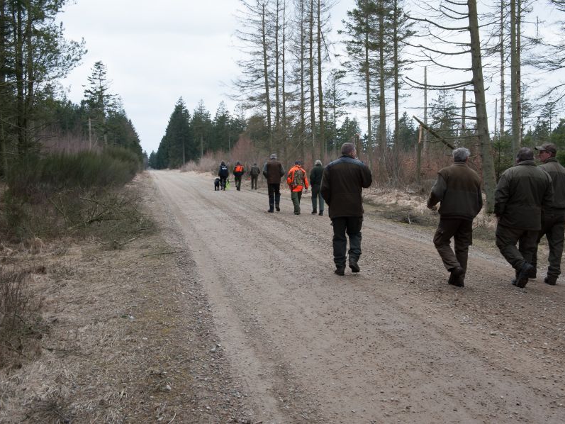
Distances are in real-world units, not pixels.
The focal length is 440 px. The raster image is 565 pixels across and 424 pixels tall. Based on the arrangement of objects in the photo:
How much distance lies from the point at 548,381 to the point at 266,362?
7.90ft

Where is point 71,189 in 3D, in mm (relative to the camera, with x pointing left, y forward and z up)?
(7256, 15069, 768)

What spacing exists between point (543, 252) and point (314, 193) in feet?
25.2

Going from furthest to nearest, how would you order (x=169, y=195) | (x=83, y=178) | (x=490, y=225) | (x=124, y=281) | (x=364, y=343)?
1. (x=169, y=195)
2. (x=83, y=178)
3. (x=490, y=225)
4. (x=124, y=281)
5. (x=364, y=343)

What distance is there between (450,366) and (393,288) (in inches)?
90.1

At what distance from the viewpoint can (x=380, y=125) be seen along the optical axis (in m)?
25.5

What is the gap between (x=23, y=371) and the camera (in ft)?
12.7

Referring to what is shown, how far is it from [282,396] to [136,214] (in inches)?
412

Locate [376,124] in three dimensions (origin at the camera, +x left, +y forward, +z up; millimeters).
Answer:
(-11260, 52105, 10457)

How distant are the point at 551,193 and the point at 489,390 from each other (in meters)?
4.11

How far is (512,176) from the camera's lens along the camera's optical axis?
640cm

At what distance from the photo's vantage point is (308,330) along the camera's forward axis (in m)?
4.81

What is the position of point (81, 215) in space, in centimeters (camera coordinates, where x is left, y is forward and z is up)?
(550, 1199, -9)

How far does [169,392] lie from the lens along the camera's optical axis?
359 centimetres

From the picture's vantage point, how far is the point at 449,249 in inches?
253

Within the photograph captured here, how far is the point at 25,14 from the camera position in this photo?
1692 cm

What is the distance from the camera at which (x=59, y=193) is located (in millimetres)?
13363

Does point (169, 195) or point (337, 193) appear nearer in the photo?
point (337, 193)

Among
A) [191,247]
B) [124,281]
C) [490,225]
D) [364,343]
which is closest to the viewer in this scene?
[364,343]

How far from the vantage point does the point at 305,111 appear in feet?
99.3

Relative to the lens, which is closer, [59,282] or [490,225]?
[59,282]

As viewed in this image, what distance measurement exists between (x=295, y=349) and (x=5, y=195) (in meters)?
10.4

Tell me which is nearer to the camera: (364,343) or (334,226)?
(364,343)
